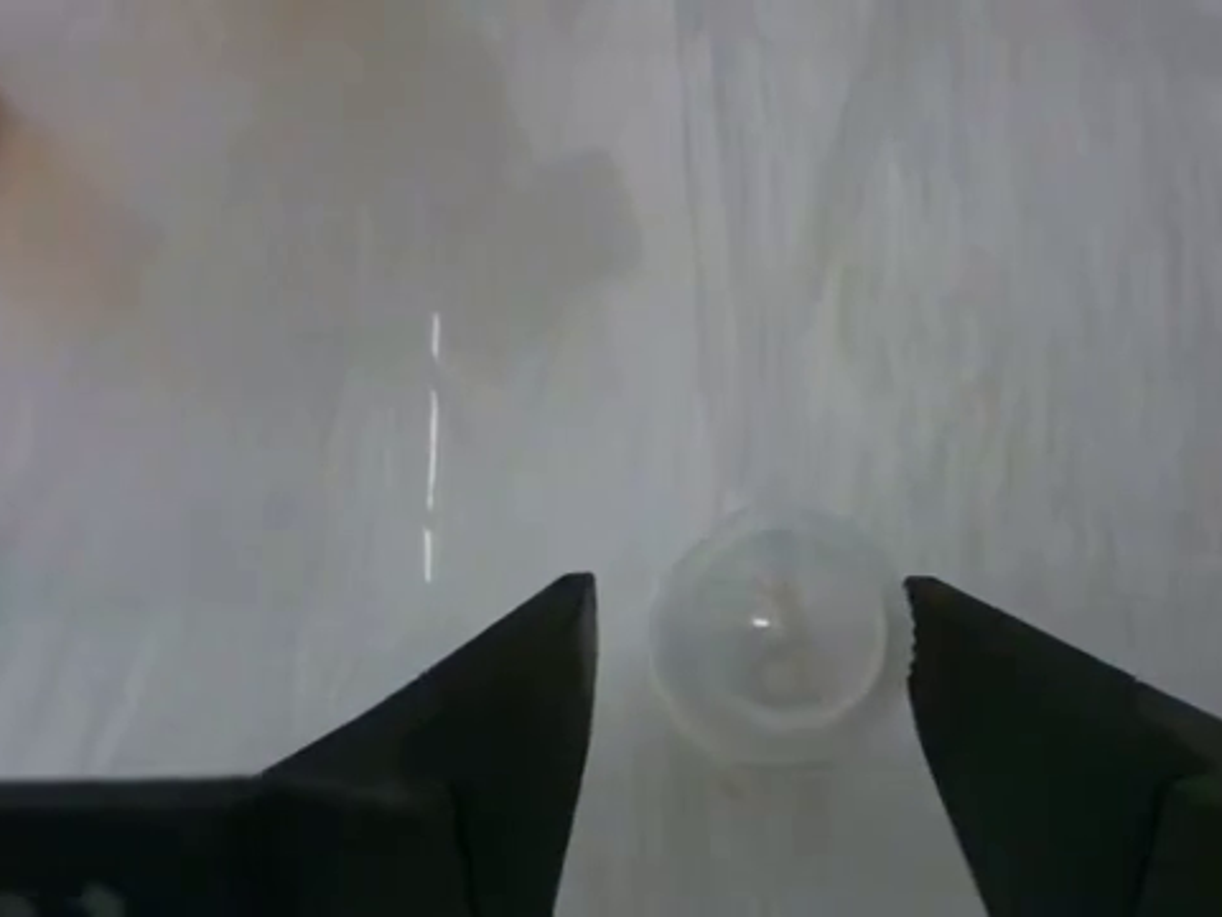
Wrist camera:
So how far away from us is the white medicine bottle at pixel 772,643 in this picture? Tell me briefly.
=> In camera coordinates, the white medicine bottle at pixel 772,643 has a depth of 18.2 cm.
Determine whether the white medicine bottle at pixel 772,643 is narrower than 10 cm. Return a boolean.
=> True
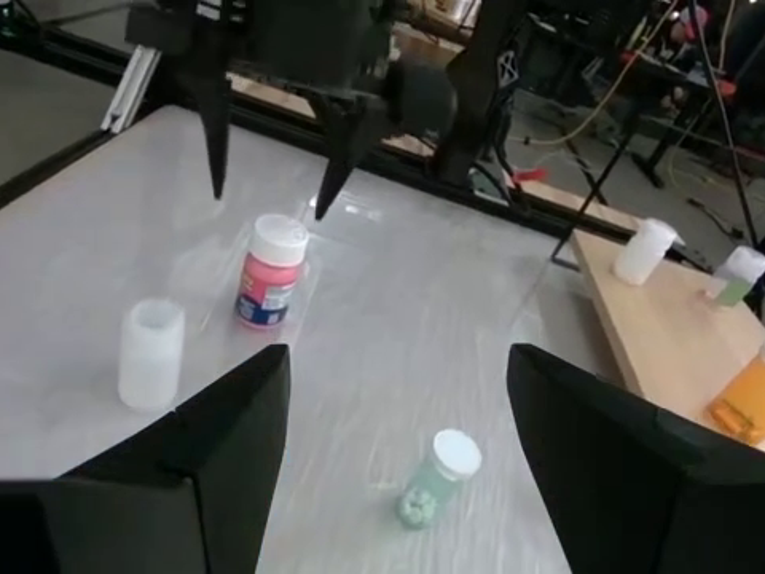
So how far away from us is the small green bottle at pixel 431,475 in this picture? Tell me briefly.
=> In camera coordinates, the small green bottle at pixel 431,475 has a depth of 26.8 cm.
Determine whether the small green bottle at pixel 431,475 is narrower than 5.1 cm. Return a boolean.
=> True
